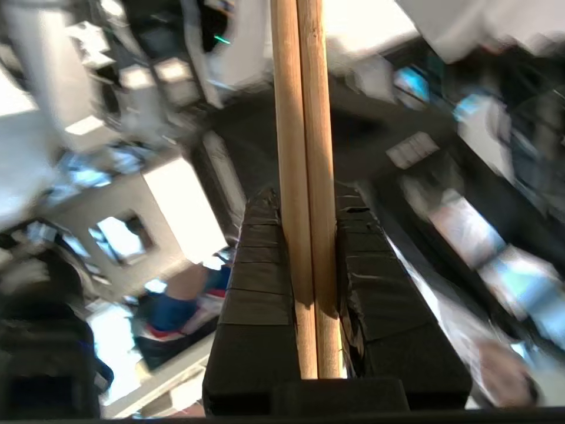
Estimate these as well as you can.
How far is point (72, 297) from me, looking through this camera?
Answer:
14.4 inches
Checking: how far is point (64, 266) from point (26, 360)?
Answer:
4.3 inches
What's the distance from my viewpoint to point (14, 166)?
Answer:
44.7 inches
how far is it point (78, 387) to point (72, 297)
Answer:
3.5 inches
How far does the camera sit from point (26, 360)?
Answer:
12.1 inches
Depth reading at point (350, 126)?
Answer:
14.2 inches
